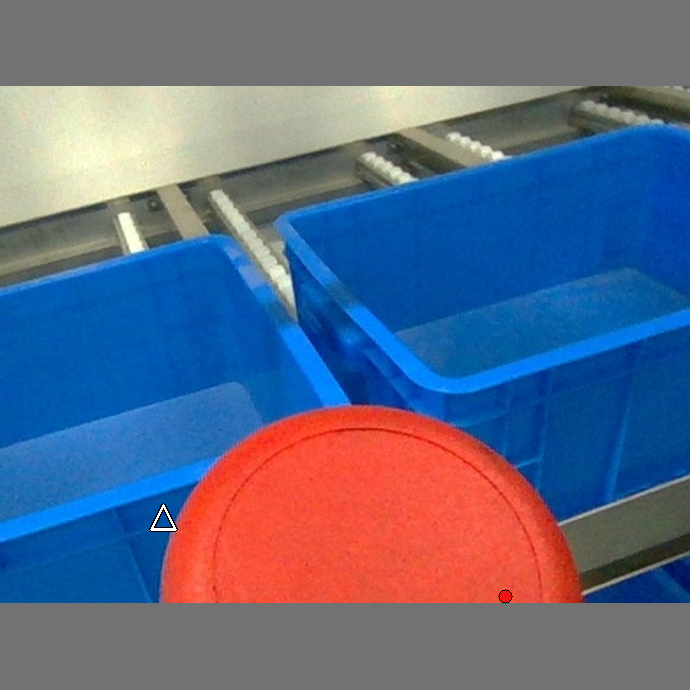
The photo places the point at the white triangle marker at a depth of 37 centimetres.
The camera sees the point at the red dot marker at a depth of 6 centimetres.
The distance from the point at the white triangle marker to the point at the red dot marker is 33 centimetres.
